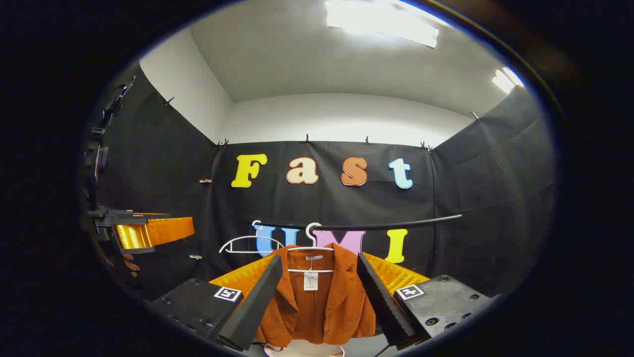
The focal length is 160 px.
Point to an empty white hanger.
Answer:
(247, 244)

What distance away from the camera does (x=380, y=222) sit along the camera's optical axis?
0.988 meters

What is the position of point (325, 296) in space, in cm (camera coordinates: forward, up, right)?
(41.1, -44.4, 2.6)

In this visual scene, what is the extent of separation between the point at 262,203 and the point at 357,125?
154.9 cm

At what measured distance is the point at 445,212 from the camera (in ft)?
3.003

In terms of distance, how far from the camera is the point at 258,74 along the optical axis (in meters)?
1.645

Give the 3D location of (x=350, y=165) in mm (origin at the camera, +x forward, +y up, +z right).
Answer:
(1163, 143, 244)

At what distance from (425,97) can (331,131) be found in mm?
2124

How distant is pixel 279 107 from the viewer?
6.605 ft

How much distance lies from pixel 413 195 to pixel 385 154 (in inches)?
17.42

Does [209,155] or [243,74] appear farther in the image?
[243,74]

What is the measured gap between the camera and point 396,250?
89.4 cm

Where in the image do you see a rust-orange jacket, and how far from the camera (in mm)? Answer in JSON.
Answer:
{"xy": [317, 302], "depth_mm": 401}

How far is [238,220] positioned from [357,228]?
2.947ft

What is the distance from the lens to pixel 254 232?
96.5cm

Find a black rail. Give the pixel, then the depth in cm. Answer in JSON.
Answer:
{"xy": [386, 225], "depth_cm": 34.8}

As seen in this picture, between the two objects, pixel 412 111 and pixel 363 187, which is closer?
pixel 363 187

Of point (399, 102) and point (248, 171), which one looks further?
point (399, 102)

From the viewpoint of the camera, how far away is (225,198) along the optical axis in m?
1.033

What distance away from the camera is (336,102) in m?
2.062
